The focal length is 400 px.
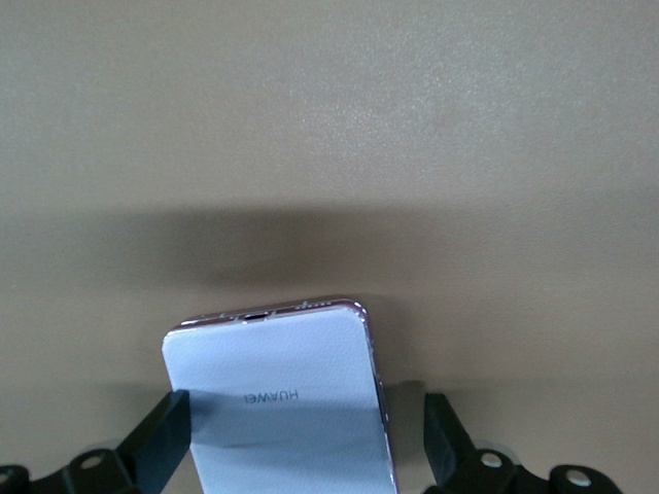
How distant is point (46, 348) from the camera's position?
15.6cm

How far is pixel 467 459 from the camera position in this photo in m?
0.11

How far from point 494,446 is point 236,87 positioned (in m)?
0.17

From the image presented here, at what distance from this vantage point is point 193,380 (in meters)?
0.14

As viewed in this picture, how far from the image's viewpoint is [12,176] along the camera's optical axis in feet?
0.47

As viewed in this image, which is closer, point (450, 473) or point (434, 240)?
point (450, 473)

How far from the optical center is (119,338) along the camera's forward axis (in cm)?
15.4

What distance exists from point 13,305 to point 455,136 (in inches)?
6.91

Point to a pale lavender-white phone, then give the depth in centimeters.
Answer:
(283, 396), 14.0 centimeters

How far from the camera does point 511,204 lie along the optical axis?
0.14 metres

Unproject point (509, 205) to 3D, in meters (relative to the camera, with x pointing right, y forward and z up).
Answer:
(0.061, 0.138, 0.016)

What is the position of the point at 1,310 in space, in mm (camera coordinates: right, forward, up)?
(-128, 153, -23)

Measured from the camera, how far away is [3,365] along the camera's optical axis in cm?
15.8

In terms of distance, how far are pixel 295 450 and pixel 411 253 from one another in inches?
3.25

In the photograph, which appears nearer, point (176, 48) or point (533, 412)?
point (176, 48)

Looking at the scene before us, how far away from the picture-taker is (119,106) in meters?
0.14

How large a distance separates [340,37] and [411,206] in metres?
0.06

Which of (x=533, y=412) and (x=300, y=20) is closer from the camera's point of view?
(x=300, y=20)
